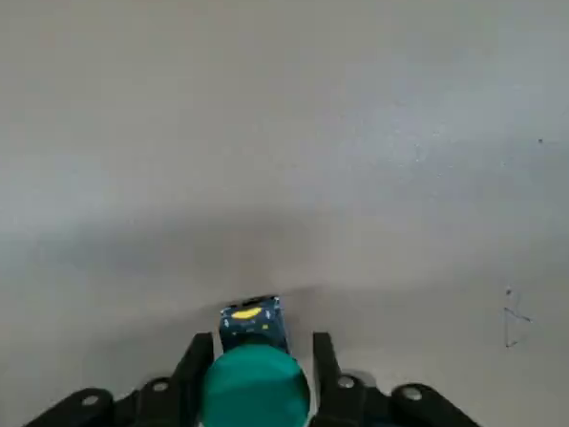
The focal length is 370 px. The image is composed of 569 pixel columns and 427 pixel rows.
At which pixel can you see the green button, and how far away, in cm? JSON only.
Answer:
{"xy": [257, 393], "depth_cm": 12.4}

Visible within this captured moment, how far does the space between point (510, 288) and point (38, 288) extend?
255 millimetres

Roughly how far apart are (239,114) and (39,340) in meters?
0.165

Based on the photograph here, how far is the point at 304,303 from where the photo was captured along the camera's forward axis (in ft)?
0.650

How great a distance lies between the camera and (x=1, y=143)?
0.196 meters

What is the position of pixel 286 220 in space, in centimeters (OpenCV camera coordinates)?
(0.1, 0.4, 19.6)

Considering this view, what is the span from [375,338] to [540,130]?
0.460ft

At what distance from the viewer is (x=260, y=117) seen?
0.194 meters

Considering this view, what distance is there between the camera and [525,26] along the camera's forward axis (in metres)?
0.189

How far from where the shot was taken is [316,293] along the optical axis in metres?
0.198

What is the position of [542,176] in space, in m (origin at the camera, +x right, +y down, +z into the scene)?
(0.136, -0.020, 0.193)

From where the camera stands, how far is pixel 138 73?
193 mm

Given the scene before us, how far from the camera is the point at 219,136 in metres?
0.194

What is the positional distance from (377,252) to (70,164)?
0.170 meters

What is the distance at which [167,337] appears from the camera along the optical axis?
200 mm
